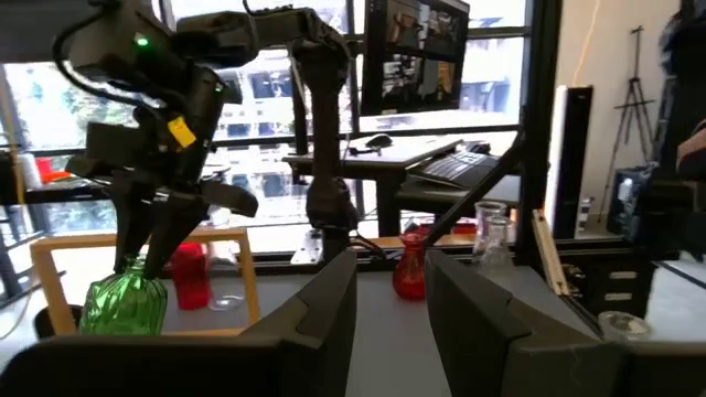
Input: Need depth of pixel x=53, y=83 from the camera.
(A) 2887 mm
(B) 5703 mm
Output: (A)
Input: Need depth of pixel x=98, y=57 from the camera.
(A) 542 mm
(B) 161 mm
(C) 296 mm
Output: (C)
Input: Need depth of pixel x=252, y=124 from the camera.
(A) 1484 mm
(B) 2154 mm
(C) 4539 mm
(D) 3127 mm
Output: (D)
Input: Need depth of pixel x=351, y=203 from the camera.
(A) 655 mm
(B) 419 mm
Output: (A)
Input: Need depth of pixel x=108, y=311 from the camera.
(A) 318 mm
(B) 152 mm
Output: (A)
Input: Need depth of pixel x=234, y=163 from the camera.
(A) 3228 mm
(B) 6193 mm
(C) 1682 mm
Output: (A)
